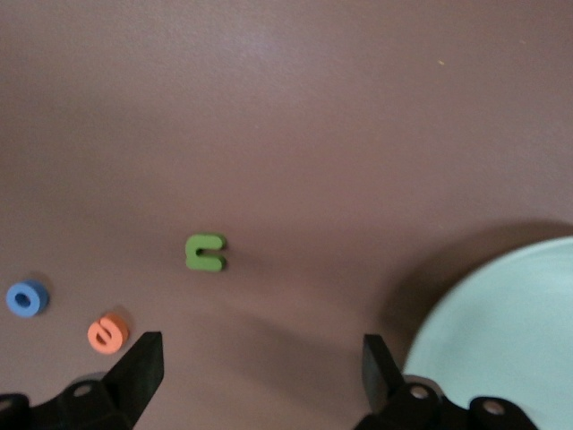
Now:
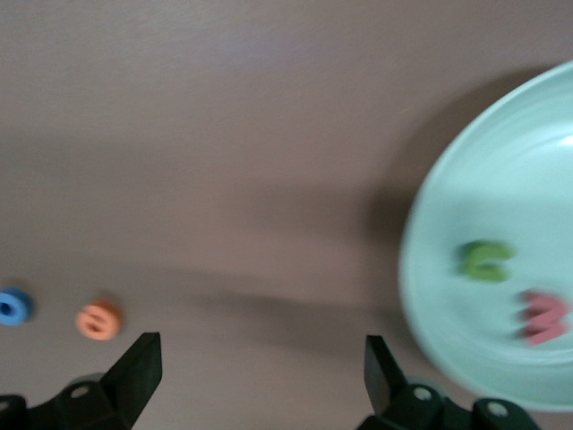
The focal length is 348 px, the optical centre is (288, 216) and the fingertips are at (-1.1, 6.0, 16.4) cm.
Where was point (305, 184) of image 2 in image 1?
[339, 260]
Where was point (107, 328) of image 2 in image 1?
[114, 343]
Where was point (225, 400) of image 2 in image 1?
out of view
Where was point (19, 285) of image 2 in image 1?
[41, 280]
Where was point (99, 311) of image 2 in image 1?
[110, 325]
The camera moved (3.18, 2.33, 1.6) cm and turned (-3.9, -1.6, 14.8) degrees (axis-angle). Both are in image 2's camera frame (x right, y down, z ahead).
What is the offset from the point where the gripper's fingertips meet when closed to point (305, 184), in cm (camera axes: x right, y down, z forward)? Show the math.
In image 1: (339, 260)
Lens distortion: small
Without the rotation = (339, 260) rotated by (3.9, 1.6, -14.8) degrees = (355, 221)
Shift in x = 355 - 305 = 50 px
Pixels from centre = 355 - 288 = 67 px
Depth = (focal length * move right - pixels from centre * move ahead) / shift = (348 * 3.18 - 67 * 1.6) / 50 = (1106.64 - 107.2) / 50 = 999.44 / 50 = 20.0 cm
Right of the camera = (x - centre x) * depth / focal length = (305 - 288) * 20.0 / 348 = 1.0 cm
Down from the camera = (y - centre y) * depth / focal length = (184 - 216) * 20.0 / 348 = -1.8 cm
From the fingertips = (right, down, depth) - fingertips = (1.0, -1.8, 20.0) - (-1.1, 6.0, 16.4) = (2.1, -7.8, 3.6) cm
Is that point where the fingertips would close? no
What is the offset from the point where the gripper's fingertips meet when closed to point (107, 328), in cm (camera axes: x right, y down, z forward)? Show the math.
In image 1: (114, 343)
Lens distortion: small
Without the rotation = (114, 343) rotated by (3.9, 1.6, -14.8) degrees = (164, 353)
Shift in x = 164 - 107 = 57 px
Pixels from centre = 164 - 288 = -124 px
Depth = (focal length * move right - pixels from centre * move ahead) / shift = (348 * 3.18 - (-124) * 1.6) / 57 = (1106.64 - (-198.4)) / 57 = 1305.04 / 57 = 22.9 cm
Right of the camera ≈ -12.0 cm
Down from the camera ≈ 7.5 cm
From the fingertips = (right, down, depth) - fingertips = (-12.0, 7.5, 22.9) - (-1.1, 6.0, 16.4) = (-10.9, 1.5, 6.5) cm
Is that point where the fingertips would close? no
